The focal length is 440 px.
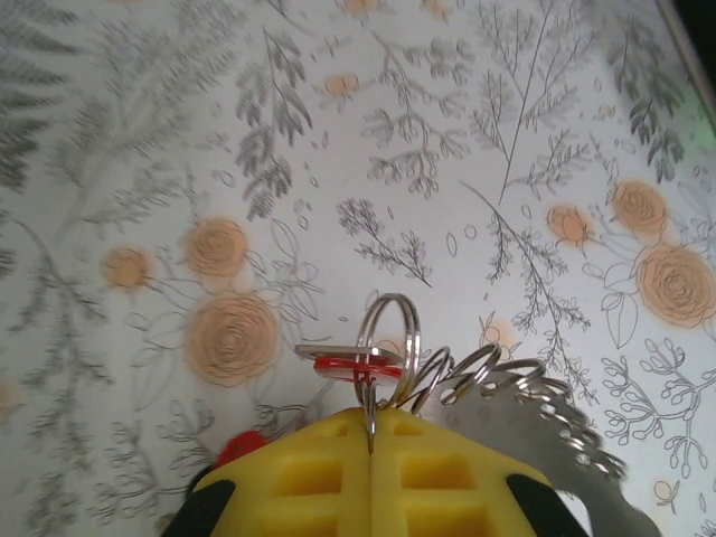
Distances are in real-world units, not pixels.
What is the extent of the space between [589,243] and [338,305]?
12.2cm

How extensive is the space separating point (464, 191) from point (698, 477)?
15.3cm

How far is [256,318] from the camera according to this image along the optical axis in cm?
18.5

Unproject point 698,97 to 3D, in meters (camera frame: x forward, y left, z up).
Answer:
(0.236, -0.184, 0.094)

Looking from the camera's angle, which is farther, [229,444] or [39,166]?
[39,166]

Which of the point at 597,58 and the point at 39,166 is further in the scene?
the point at 597,58

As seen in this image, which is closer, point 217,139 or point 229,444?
point 229,444

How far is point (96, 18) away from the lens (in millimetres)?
229

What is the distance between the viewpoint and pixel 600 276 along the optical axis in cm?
20.0

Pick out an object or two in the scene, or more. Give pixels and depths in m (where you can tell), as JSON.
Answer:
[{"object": "silver split ring", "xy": [388, 337]}, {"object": "red-headed key", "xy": [356, 367], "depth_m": 0.103}, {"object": "grey strap", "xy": [576, 449], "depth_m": 0.124}]

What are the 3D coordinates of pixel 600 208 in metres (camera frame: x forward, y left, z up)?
(0.211, -0.116, 0.029)

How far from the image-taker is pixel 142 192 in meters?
0.20

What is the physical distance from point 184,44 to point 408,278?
0.561 ft

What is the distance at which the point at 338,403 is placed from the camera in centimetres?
17.6

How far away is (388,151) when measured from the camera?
21.4 centimetres

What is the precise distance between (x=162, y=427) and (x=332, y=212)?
0.11 metres

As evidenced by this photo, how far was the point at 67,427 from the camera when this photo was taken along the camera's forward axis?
0.548 feet

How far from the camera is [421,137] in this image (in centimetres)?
21.8
